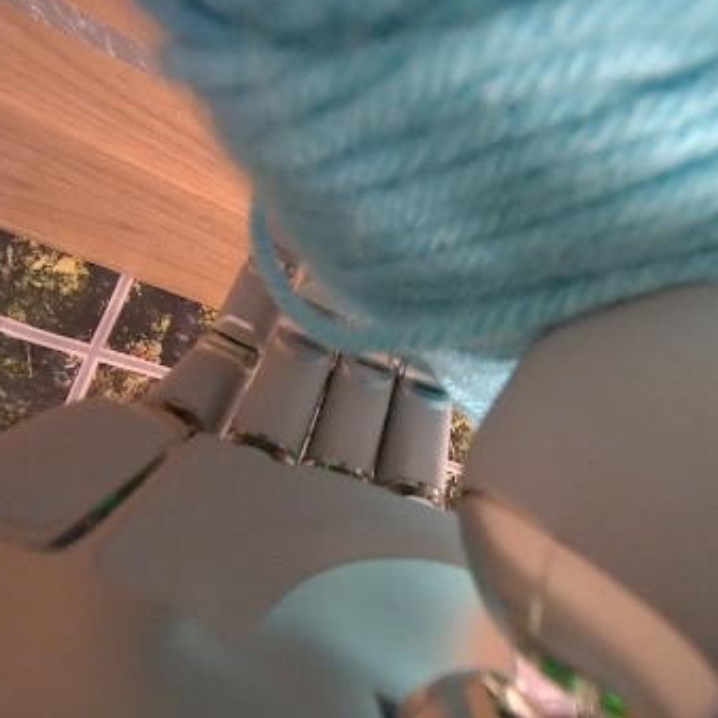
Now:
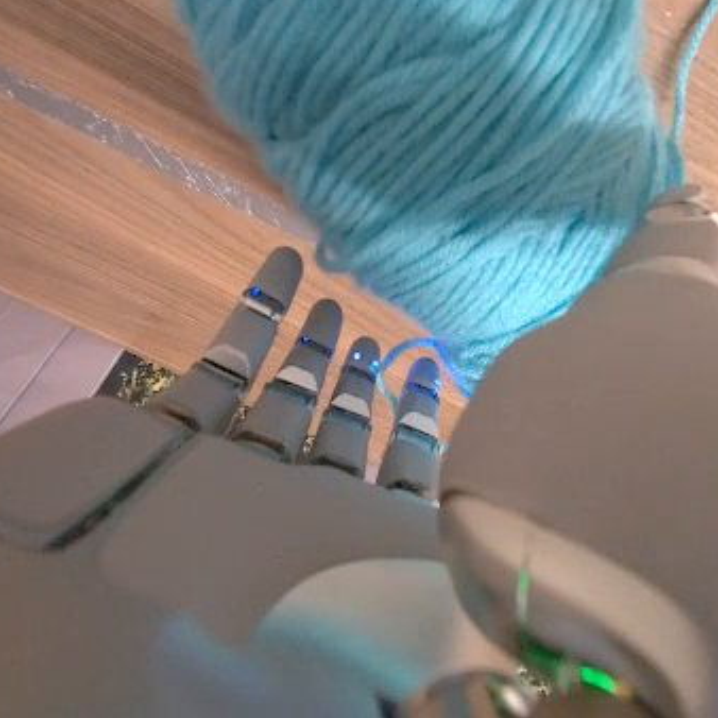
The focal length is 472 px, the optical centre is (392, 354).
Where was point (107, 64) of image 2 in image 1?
out of view
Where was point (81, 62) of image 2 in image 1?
out of view
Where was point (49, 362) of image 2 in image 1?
out of view
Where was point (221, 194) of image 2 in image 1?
[75, 29]
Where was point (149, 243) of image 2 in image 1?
out of view
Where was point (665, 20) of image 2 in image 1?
out of view
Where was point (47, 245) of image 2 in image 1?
out of view
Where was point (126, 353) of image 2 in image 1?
out of view
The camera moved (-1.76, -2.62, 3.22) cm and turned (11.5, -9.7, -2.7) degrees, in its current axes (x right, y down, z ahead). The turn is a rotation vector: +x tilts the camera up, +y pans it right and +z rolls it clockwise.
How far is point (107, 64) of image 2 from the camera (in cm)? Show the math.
In image 1: out of view, so can't triangulate
Depth by eye ≈ 23.1 cm
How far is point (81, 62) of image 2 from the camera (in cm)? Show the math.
In image 1: out of view, so can't triangulate
Depth by eye ≈ 23.4 cm
